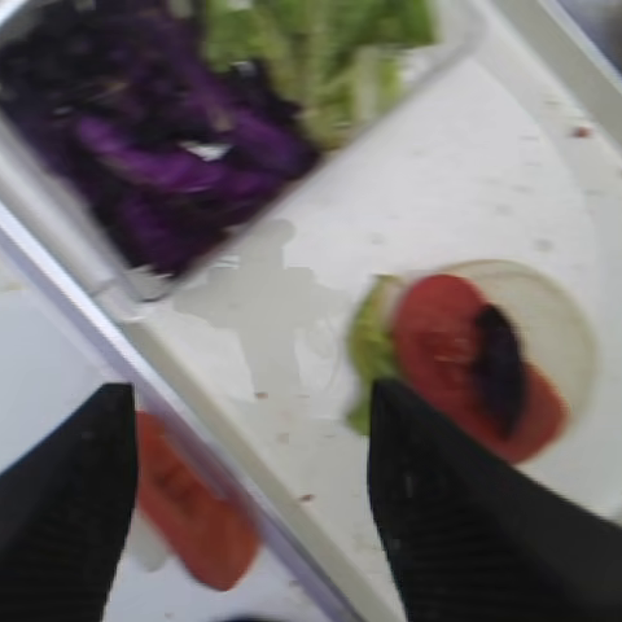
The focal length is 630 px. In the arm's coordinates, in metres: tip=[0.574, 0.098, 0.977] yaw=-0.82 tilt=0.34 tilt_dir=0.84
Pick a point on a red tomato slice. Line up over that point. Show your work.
Red tomato slice: at (214, 538)
Going straight down, the gripper lands at: (258, 326)
Gap right in the image ~ -0.019 m
Gap up in the image ~ -0.093 m
Image right, in the arm's axes = (cos(yaw), sin(yaw)) = (cos(-0.82), sin(-0.82)) = (0.682, -0.731)
Image up, in the arm's axes = (-sin(yaw), cos(yaw)) = (0.731, 0.682)
Move = gap right * image right + gap up * image up = -0.019 * (0.682, -0.731) + (-0.093) * (0.731, 0.682) = (-0.081, -0.050) m
New position = tip + move = (0.574, 0.098) + (-0.081, -0.050) = (0.493, 0.048) m
Length of the move = sqrt((-0.081)**2 + (-0.050)**2) = 0.095 m
Lined up to begin with (within 0.02 m)? 0.095 >= 0.02, so no
